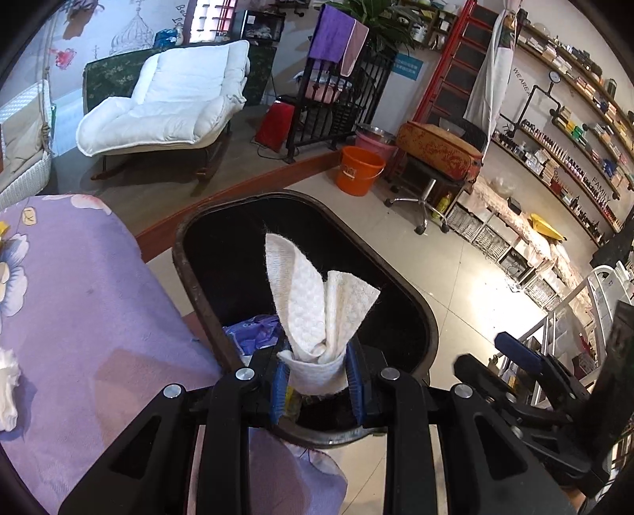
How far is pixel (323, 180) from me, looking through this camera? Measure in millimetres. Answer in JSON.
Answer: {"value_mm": 1594}
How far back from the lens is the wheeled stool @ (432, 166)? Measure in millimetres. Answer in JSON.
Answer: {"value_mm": 1201}
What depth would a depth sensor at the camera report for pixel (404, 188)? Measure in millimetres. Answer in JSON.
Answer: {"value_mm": 1690}
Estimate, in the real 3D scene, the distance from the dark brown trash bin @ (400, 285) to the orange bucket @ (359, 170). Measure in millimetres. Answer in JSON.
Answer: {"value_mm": 1301}
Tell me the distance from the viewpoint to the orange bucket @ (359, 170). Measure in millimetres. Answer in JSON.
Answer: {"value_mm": 1405}
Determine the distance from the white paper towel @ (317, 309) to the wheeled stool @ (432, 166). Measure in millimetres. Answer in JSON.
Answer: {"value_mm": 1411}
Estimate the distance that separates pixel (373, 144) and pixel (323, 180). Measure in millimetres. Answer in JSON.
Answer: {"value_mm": 466}
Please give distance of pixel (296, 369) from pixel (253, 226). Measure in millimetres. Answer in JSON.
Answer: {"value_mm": 272}
